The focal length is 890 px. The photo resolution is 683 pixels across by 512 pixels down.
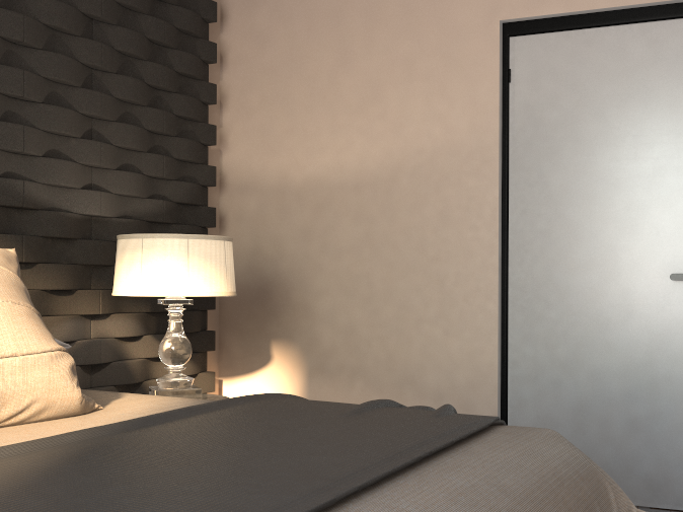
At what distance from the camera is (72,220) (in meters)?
3.55

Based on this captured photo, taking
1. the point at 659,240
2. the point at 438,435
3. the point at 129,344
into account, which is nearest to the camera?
the point at 438,435

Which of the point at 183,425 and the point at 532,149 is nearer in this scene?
the point at 183,425

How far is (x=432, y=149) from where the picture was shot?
406cm

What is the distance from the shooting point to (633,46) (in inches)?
146

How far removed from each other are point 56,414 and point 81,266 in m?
1.69

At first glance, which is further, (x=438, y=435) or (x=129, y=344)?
(x=129, y=344)

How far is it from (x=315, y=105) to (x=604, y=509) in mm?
2837

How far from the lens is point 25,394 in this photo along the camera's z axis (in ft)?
6.30

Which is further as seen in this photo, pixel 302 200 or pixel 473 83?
pixel 302 200

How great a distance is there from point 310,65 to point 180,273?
4.99 ft

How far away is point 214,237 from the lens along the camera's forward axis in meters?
3.37

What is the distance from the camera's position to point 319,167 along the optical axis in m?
4.32

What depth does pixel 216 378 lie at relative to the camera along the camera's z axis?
454cm

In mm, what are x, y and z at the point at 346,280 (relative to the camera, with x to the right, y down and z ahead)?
(24, 116, 4236)

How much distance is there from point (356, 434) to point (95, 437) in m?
0.49

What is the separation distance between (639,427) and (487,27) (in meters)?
1.86

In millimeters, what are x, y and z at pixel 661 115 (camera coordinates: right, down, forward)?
(1329, -587, 3636)

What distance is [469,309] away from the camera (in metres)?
3.95

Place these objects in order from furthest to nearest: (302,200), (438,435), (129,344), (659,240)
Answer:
(302,200)
(129,344)
(659,240)
(438,435)

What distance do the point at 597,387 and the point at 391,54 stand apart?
5.84 ft

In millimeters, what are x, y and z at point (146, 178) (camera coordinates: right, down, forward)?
(-844, -333, 3972)

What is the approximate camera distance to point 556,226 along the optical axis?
12.6ft
